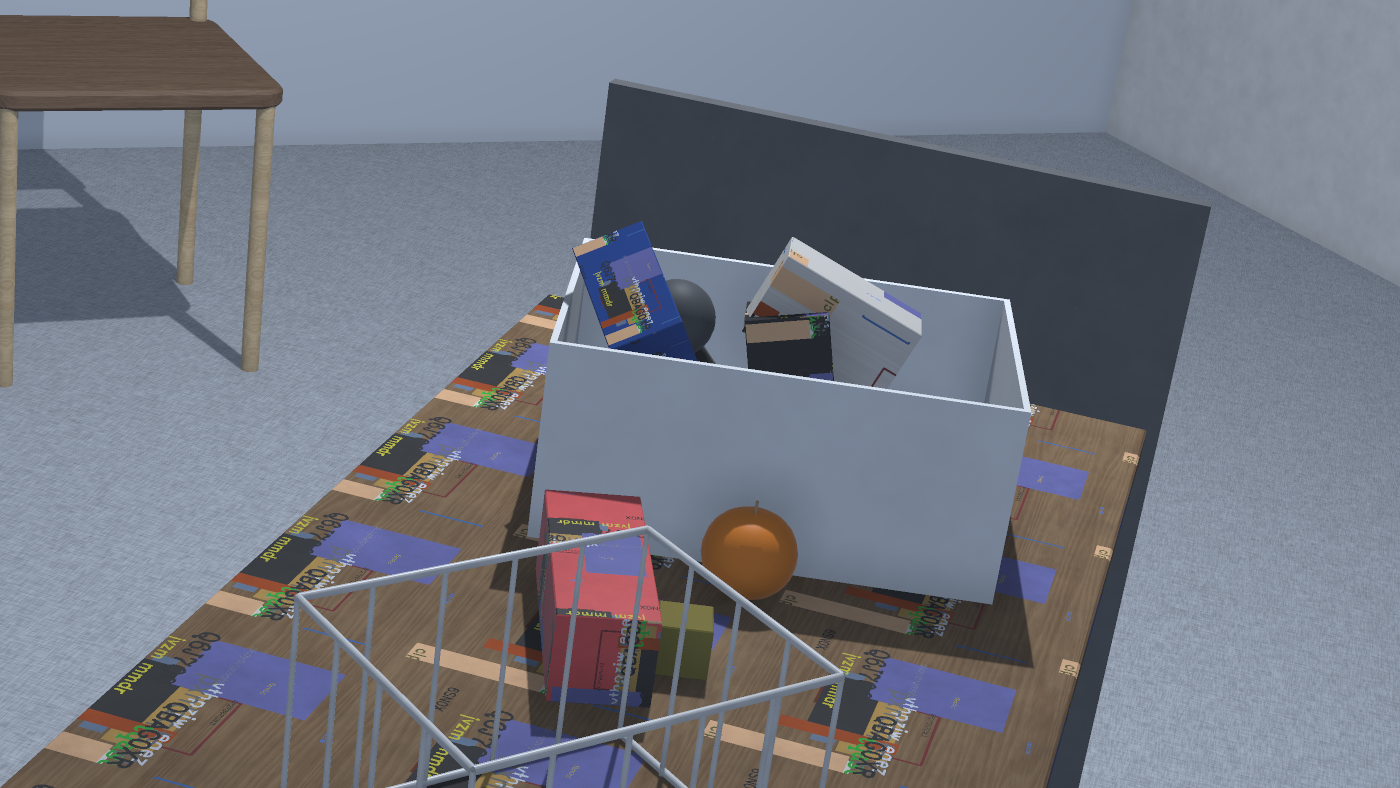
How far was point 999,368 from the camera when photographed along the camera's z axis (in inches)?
79.08

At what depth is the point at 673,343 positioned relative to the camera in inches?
72.51

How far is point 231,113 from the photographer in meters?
4.66

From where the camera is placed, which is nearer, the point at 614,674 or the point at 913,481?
the point at 614,674

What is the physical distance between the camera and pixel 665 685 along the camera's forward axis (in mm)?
1686

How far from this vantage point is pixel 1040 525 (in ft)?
6.66

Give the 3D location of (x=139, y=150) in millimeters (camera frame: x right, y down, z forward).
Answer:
(-1107, -481, 4585)

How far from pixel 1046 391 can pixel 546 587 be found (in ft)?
2.95

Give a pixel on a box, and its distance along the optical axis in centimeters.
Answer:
(852, 308), 189.4 centimeters

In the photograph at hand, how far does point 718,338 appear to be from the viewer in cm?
207.6

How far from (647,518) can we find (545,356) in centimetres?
41.1

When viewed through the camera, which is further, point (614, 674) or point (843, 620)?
point (843, 620)

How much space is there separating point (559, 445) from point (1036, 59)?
387.4 cm

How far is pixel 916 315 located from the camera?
1941mm

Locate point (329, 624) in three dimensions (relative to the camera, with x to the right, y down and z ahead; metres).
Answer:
(-0.219, 0.136, 1.370)

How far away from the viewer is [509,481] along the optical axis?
196.9cm

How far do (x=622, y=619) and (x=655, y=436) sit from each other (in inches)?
9.80
